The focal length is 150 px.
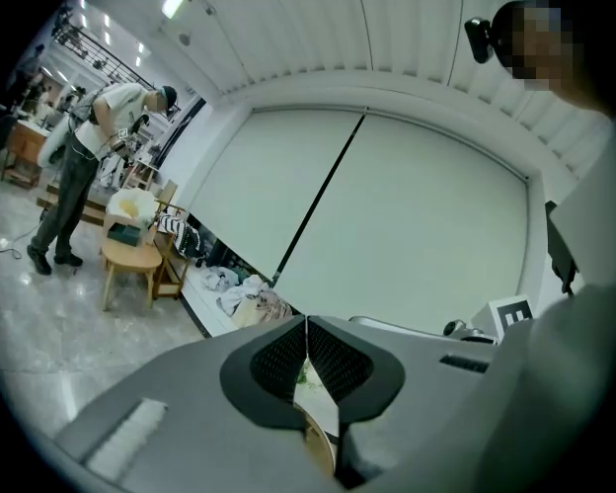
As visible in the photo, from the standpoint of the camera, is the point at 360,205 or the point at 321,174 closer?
the point at 360,205

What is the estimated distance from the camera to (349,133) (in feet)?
3.849

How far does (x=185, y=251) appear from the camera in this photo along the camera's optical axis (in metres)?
1.109

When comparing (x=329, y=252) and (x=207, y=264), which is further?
(x=207, y=264)

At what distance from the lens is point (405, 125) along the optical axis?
1010 millimetres

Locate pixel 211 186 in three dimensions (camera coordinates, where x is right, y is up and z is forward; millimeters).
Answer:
(-1283, 799, 1710)

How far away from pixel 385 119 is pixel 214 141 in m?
2.177

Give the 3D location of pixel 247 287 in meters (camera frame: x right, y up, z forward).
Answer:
(-0.452, -0.310, 1.049)

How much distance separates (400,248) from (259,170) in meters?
1.503

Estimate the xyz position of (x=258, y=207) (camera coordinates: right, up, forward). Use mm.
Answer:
(-468, 361, 1338)

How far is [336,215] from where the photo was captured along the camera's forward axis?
3.563ft

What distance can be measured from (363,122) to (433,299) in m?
1.641

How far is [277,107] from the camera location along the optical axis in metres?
1.596

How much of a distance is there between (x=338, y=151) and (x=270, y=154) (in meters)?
0.734

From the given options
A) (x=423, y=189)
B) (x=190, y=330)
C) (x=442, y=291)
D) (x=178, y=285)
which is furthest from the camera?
(x=178, y=285)

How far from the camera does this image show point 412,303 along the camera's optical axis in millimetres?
812

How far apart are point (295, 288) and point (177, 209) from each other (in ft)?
5.797

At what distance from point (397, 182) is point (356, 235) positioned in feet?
1.734

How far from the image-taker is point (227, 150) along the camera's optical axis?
5.838ft

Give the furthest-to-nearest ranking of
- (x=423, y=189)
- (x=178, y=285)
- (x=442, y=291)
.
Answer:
(x=178, y=285)
(x=423, y=189)
(x=442, y=291)

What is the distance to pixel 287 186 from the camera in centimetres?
127.2

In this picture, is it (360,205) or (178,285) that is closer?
(360,205)

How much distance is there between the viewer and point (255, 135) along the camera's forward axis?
1631mm
